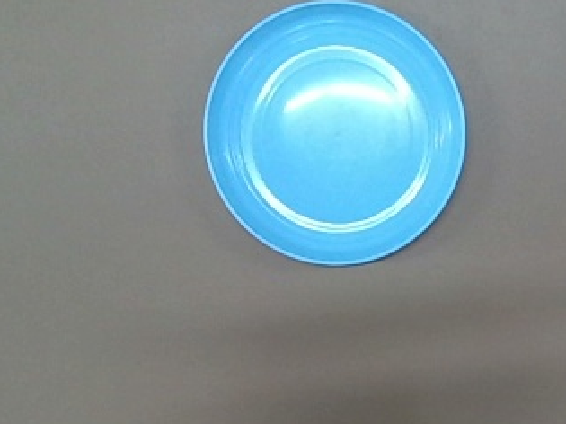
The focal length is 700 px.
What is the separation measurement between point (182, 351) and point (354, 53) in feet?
0.916

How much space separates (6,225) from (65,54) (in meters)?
0.146

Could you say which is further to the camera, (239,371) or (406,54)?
(239,371)

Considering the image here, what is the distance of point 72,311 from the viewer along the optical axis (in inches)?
23.72

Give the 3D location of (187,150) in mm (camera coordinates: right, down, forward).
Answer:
(-73, -48, 574)

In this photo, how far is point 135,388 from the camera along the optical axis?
0.600 metres

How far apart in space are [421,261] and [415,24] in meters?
0.185

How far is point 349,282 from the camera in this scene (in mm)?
562

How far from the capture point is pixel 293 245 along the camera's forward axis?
55.1 cm

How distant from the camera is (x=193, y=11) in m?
0.565

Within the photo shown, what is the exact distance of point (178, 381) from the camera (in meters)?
0.593

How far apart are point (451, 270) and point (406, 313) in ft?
0.167

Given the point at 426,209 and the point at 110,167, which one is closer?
the point at 426,209

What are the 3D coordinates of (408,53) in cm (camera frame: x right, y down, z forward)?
(9.6, -12.0, 52.7)

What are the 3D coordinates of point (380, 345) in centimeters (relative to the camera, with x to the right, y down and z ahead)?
(8.0, 11.0, 56.2)

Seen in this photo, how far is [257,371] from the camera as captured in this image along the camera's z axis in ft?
1.906

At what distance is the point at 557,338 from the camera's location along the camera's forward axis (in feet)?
1.764

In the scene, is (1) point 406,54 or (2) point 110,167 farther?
(2) point 110,167

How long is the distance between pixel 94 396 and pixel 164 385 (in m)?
0.061

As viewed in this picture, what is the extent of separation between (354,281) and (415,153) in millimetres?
113

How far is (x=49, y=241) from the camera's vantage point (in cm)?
60.0
